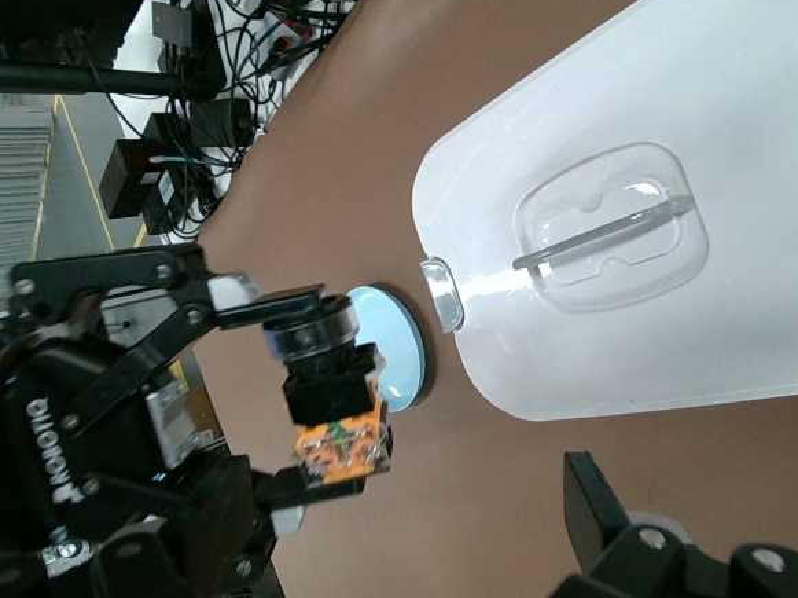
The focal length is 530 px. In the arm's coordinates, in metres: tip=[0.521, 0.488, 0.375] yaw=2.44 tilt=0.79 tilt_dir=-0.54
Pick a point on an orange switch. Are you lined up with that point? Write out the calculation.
Orange switch: at (344, 448)
Going straight down, the gripper lands at: (681, 305)
Offset right in the image ≈ -0.057 m
Offset up in the image ≈ -0.026 m
Image right, in the arm's axes = (cos(yaw), sin(yaw)) = (cos(2.44), sin(2.44)) = (-0.764, 0.645)
Image up, in the arm's axes = (-sin(yaw), cos(yaw)) = (-0.645, -0.764)
Move = offset right × image right + offset up × image up = -0.057 × (-0.764, 0.645) + (-0.026) × (-0.645, -0.764) = (0.060, -0.017) m
Goal = tip + move = (0.521, 0.488) + (0.060, -0.017) = (0.581, 0.471) m
Distance to move = √(0.060² + (-0.017)²) = 0.062 m
Lined up (within 0.02 m)? 0.062 ≥ 0.02, so no
